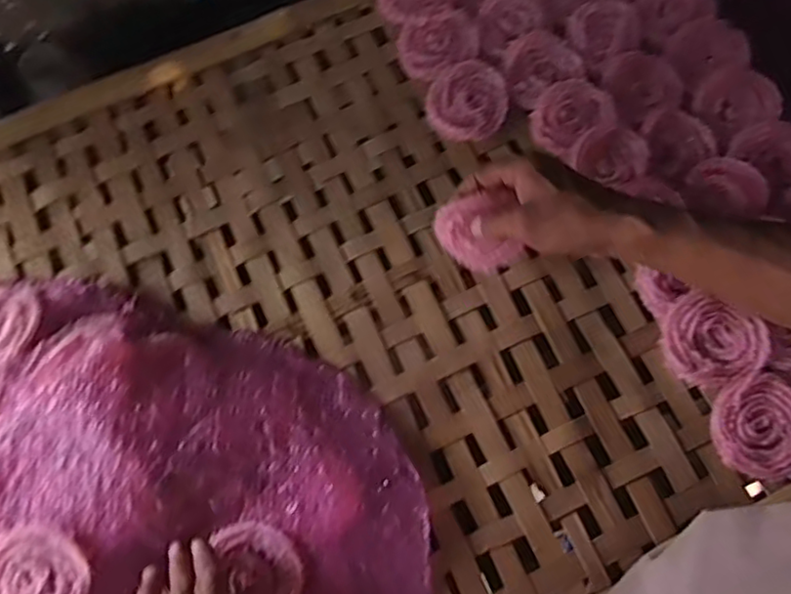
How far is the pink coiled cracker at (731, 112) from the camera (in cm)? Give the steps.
Opposite edges: (701, 120), (772, 81)
Physical size ≈ 7.2 cm
Apparent size = √((772 − 701)² + (120 − 81)²) = 81 px
Focal length ≈ 640 px
Depth = focal length × physical size / apparent size = 640 × 7.2 / 81 = 56.9 cm
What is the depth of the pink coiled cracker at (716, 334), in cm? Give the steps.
Opposite edges: (661, 340), (772, 340)
Physical size ≈ 9.1 cm
Apparent size = 772 − 661 = 111 px
Depth = focal length × physical size / apparent size = 640 × 9.1 / 111 = 52.5 cm
